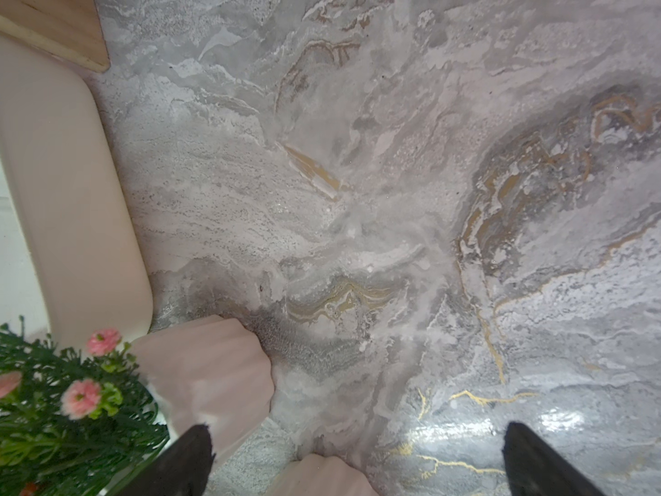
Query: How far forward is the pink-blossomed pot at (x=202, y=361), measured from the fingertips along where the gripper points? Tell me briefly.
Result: That'd be 76 mm.
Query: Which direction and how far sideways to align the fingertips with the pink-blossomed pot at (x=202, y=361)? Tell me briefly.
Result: 90 mm left, approximately.
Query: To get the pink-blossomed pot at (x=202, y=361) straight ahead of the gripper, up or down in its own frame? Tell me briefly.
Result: The gripper should go down.
